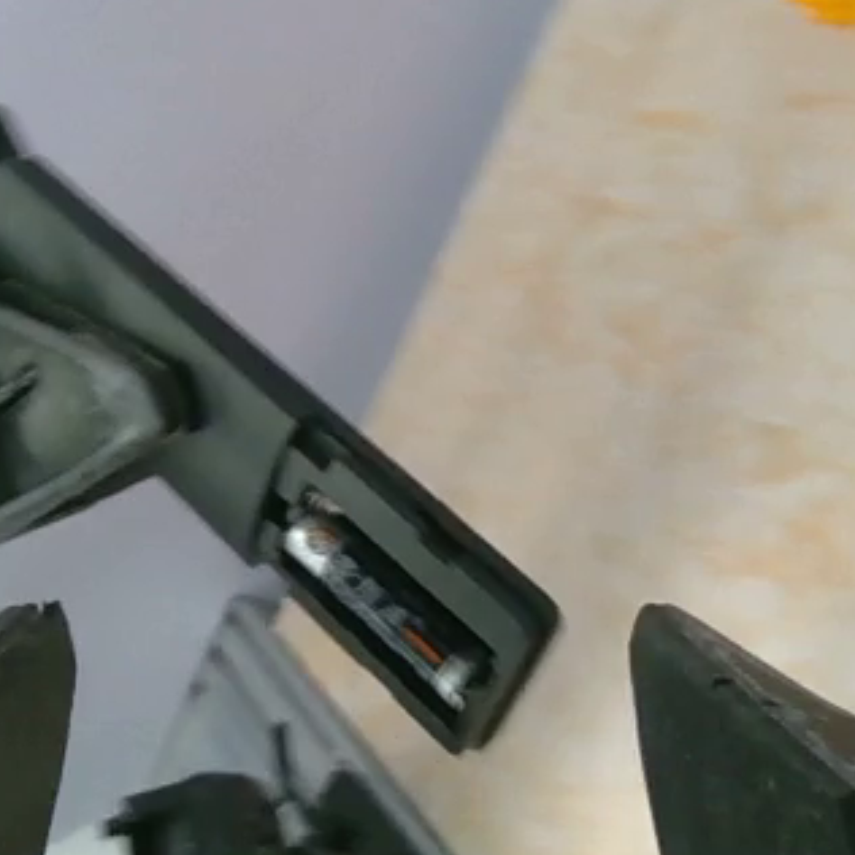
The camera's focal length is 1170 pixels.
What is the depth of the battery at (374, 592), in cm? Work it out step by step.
Real span ≈ 4.4 cm
Edges: (293, 517), (475, 687)
Span in pixels = √((475 − 293)² + (687 − 517)²) = 249 px
Distance = focal length × real span / span in pixels = 1170 × 4.4 / 249 = 20.7 cm
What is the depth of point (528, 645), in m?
0.187
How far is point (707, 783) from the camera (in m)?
0.115
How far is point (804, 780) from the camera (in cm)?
9.0
